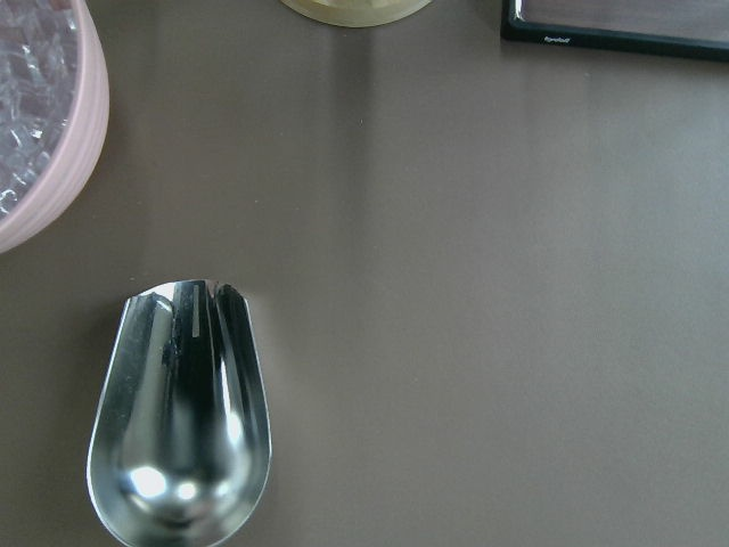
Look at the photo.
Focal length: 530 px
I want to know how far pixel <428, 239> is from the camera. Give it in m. 0.328 m
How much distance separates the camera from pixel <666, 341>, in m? 0.329 m
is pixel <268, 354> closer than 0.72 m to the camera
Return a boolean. true
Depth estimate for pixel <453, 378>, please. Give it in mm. 324 mm
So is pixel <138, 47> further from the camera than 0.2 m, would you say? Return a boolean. true
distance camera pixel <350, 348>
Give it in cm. 32.4 cm
